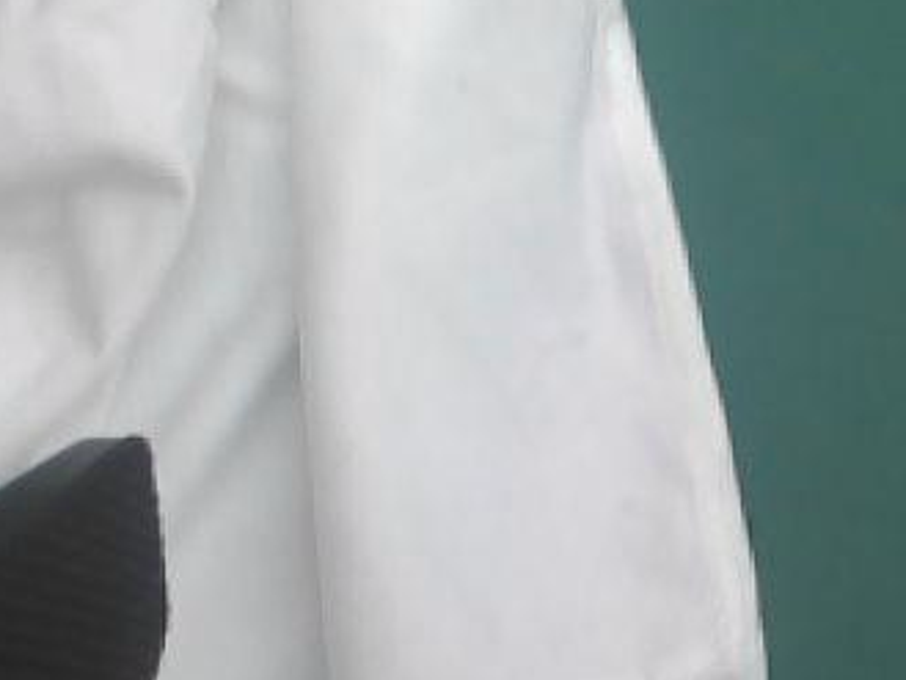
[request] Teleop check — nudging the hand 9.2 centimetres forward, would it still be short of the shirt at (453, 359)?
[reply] yes
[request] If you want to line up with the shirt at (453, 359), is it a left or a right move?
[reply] left
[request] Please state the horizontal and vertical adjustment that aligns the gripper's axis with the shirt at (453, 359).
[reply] left 4.8 centimetres, down 8.4 centimetres
